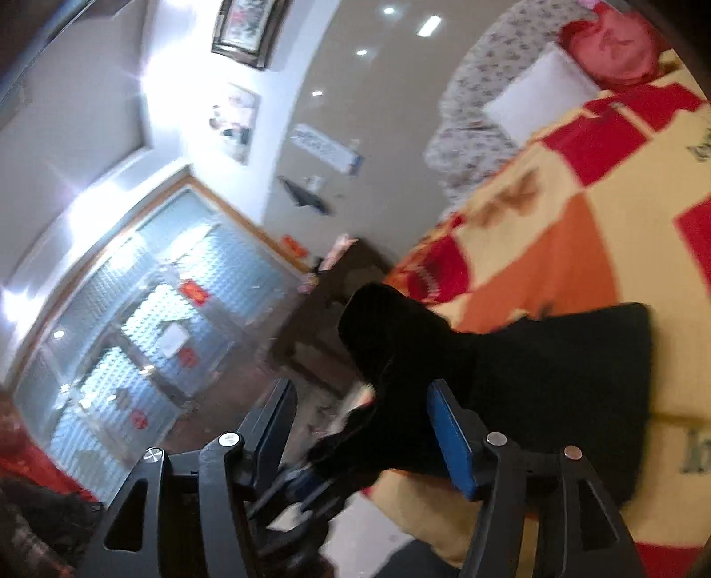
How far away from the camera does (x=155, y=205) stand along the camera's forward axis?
2.174m

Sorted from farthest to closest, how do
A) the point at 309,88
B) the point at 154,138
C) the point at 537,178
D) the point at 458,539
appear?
the point at 154,138
the point at 309,88
the point at 537,178
the point at 458,539

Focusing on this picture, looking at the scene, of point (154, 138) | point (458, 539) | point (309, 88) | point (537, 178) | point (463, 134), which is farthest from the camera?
point (154, 138)

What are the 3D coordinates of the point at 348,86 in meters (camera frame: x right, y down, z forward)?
(-0.053, -1.299, 1.150)

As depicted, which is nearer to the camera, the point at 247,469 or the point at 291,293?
the point at 247,469

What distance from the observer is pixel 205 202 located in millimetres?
2451

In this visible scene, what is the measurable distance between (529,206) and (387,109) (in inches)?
51.26

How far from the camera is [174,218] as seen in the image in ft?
7.424

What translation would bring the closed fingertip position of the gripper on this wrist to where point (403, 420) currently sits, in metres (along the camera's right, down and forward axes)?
(0.024, 0.022, 0.014)

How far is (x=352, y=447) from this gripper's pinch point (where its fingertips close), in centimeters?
3.4

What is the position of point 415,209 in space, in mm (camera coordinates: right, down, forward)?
(354, -655, 1584)

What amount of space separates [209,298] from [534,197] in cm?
251.0

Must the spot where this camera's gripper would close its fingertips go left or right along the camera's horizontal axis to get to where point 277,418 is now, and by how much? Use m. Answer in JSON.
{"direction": "left", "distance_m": 0.029}

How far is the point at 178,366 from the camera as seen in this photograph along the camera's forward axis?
1.939 meters

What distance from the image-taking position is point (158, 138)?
177.8 cm

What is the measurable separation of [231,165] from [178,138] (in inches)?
34.57

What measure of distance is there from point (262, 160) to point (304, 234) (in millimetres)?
765

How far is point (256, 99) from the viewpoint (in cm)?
145.0

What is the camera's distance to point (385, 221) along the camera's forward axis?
5.860ft

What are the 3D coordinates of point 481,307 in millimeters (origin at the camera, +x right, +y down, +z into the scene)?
(166, -12, 345)

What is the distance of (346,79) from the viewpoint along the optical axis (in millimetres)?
1122

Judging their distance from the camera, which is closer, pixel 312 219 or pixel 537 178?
pixel 537 178

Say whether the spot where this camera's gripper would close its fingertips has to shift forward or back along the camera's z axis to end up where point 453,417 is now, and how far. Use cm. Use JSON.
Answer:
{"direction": "back", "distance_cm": 4.3}

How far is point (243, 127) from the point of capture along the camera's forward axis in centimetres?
170.2

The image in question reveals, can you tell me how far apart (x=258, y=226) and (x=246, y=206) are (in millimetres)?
247

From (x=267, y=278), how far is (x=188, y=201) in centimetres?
131.2

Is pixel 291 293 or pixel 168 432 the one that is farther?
pixel 291 293
